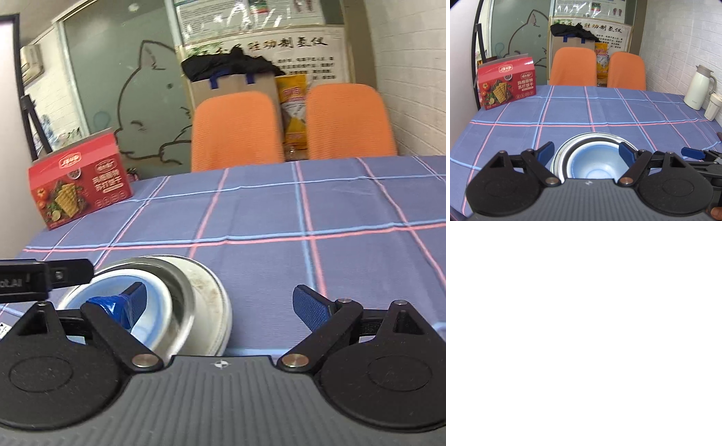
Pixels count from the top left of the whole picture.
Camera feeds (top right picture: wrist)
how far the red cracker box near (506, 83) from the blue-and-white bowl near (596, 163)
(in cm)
I get 38.8 cm.

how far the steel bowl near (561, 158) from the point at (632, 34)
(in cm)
I get 149.6 cm.

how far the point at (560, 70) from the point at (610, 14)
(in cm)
I get 88.1 cm.

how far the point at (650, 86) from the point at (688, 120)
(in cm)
I get 80.6 cm.

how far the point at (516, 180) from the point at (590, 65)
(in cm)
I get 93.5 cm.

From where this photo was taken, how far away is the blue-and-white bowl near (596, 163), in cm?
The camera is 21.3 cm from the blue-and-white bowl near (596, 163).

